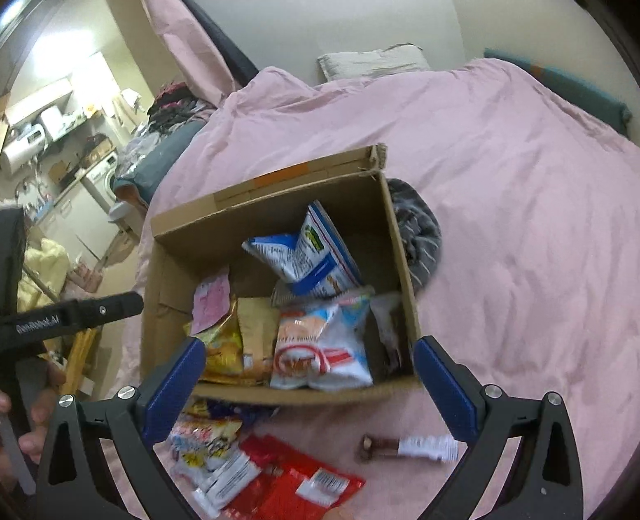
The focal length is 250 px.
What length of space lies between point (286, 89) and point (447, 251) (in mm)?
893

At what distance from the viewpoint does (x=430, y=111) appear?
1.894ft

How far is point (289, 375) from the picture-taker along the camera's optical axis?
21.9 centimetres

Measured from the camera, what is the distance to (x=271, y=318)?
11.17 inches

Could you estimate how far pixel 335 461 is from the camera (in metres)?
0.18

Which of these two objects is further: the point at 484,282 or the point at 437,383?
the point at 484,282

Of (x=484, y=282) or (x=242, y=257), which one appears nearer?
(x=484, y=282)

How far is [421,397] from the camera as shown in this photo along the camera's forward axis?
0.21 m

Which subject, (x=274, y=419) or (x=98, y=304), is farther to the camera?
(x=274, y=419)

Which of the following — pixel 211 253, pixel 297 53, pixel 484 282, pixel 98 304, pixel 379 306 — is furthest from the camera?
pixel 297 53

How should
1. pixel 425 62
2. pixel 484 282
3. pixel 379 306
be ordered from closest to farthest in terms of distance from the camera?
pixel 379 306 → pixel 484 282 → pixel 425 62

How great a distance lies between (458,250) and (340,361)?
0.698 ft

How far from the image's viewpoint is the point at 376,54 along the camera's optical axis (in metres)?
1.10

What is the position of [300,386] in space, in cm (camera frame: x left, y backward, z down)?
(1.7, -21.3, 11.6)

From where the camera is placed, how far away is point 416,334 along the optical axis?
16.0 cm

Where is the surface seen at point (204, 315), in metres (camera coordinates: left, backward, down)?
(0.138, -0.276, 0.066)

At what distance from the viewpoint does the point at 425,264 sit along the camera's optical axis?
27.3 centimetres

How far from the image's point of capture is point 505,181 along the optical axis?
1.082 feet

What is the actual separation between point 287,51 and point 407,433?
67.21 inches

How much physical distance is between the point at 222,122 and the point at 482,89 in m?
0.89

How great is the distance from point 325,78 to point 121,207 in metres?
1.32

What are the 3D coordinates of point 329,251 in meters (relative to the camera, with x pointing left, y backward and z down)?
(-0.010, -0.250, -0.009)

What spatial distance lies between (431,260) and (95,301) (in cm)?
32.2
